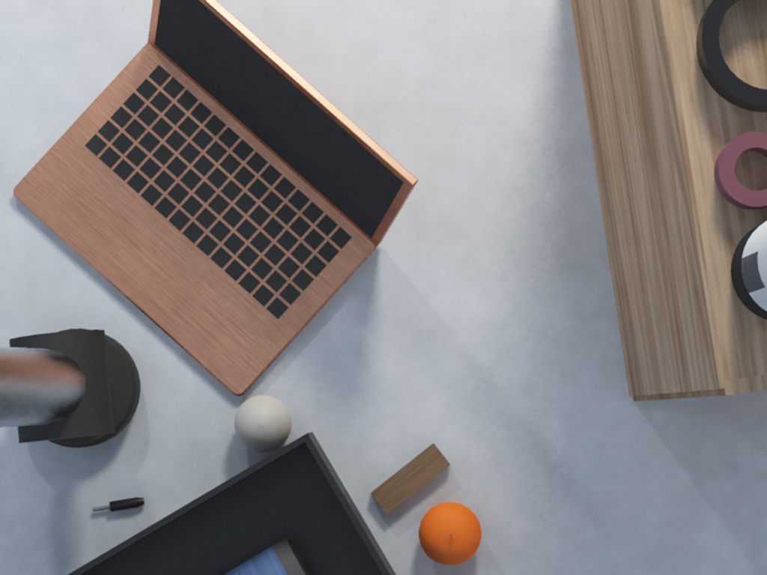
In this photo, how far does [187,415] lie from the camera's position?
1.806 metres

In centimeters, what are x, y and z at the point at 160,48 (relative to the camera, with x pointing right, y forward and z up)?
(-22.4, 180.7, 24.1)

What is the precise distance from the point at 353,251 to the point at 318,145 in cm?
14.2

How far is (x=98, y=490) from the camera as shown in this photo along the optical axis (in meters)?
1.801

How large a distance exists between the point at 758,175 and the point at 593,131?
477 millimetres

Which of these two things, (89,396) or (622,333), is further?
(622,333)

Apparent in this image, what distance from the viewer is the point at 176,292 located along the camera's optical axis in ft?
5.914

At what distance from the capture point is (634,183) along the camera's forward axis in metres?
1.581

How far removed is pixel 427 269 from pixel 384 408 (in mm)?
147

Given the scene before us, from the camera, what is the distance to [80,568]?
1676 millimetres

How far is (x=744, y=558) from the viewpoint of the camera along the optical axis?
5.888 ft

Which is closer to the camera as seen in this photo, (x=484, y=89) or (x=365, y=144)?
(x=365, y=144)

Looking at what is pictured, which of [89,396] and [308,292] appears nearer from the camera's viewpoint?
[89,396]

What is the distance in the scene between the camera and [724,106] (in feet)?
4.374

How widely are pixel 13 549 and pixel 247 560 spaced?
0.769 feet

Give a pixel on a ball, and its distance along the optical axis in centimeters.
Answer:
[263,423], 174.8 centimeters

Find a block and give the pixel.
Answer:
(410, 478)

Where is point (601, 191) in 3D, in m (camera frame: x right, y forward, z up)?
(0.219, 1.798, 0.096)

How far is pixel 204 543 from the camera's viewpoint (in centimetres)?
179.4
